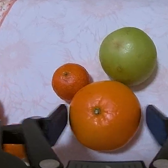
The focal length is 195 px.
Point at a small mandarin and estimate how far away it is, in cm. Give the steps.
Location: (70, 84)
Edge pixels: (55, 93), (83, 66)
Size in the image = √((83 - 55)² + (93 - 66)²) = 39 px
Physical size ≈ 3.5 cm
Distance = focal length · physical size / size in the image = 195 · 3.5 / 39 = 17.5 cm
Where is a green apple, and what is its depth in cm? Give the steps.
Location: (128, 55)
Edge pixels: (112, 31), (144, 81)
Size in the image = √((144 - 112)² + (81 - 31)²) = 59 px
Physical size ≈ 5.2 cm
Distance = focal length · physical size / size in the image = 195 · 5.2 / 59 = 17.2 cm
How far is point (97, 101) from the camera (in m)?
0.14
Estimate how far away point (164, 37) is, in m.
0.21
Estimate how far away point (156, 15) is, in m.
0.22
